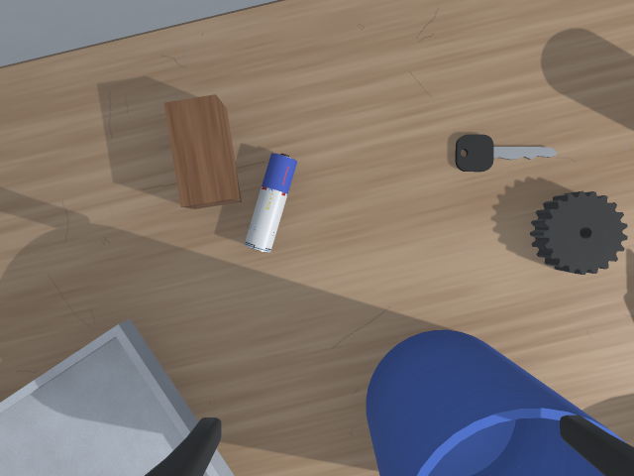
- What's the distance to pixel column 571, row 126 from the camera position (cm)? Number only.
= 25.6
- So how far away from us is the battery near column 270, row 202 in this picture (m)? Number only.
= 0.244
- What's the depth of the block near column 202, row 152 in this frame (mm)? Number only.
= 232
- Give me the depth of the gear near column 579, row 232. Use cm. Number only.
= 24.1
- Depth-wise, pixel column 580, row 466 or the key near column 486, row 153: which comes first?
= pixel column 580, row 466
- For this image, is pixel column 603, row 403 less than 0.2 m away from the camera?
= Nope
